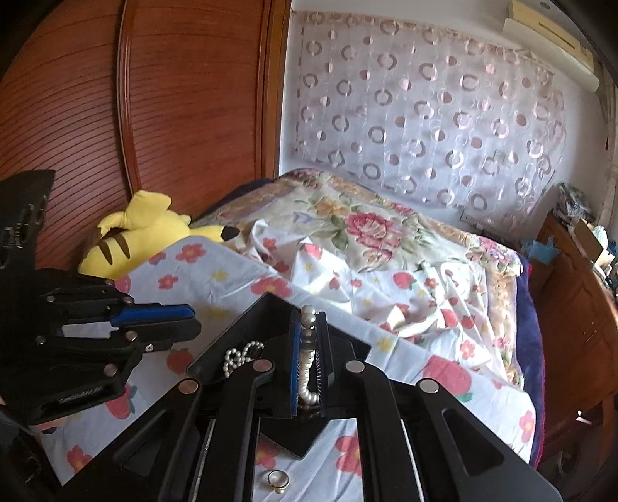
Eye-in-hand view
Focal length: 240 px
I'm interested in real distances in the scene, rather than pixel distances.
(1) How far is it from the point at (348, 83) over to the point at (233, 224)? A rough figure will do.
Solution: 155 cm
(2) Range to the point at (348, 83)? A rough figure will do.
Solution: 149 cm
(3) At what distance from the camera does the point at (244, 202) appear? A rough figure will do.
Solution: 100 cm
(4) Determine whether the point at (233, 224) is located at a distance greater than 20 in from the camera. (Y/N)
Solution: Y
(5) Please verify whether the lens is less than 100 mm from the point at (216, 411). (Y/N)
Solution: Y
